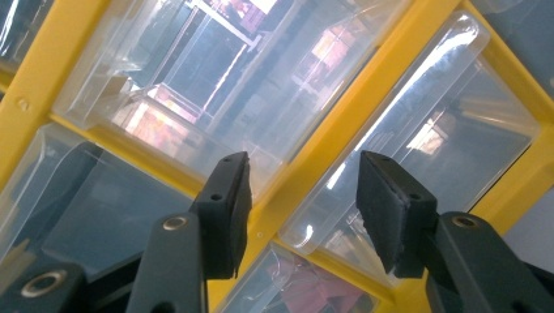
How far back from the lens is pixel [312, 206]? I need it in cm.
12.3 centimeters
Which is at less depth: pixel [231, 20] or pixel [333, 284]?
pixel [231, 20]
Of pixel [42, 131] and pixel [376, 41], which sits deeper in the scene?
pixel [376, 41]
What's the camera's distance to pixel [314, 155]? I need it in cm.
11.6 centimeters
